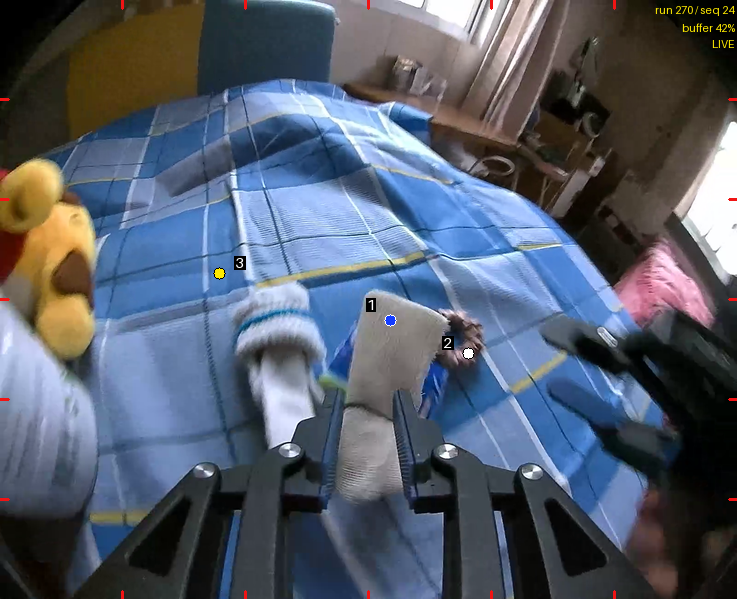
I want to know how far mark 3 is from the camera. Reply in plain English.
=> Roughly 215 mm.
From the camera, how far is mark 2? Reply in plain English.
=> Mark 2 sits about 210 mm away.
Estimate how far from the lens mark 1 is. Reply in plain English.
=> It's roughly 143 mm from the lens.
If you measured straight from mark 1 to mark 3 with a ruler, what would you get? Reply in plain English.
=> Roughly 160 mm in a straight line.
